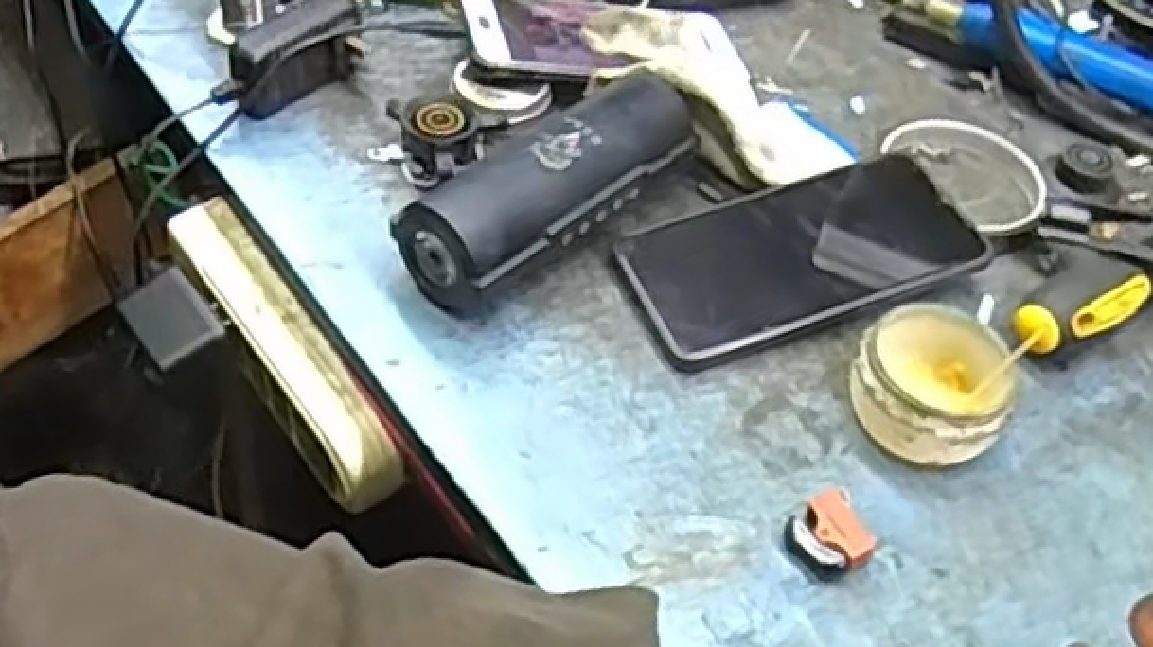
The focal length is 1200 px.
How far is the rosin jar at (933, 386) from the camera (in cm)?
49.5
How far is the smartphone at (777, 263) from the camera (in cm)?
54.8
